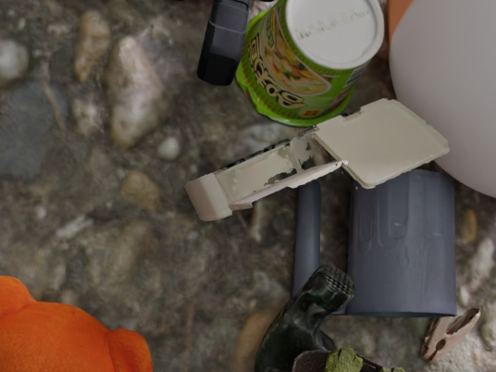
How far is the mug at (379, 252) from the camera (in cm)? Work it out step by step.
Edge pixels: (295, 242), (455, 242)
Physical span ≈ 12.0 cm
Apparent span = 455 − 295 = 160 px
Focal length ≈ 850 px
Depth = focal length × physical span / apparent span = 850 × 12.0 / 160 = 63.8 cm
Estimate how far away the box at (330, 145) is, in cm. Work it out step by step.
Edge pixels: (199, 217), (426, 122)
Physical span ≈ 16.4 cm
Apparent span = √((426 − 199)² + (217 − 122)²) = 246 px
Depth = focal length × physical span / apparent span = 850 × 16.4 / 246 = 56.7 cm
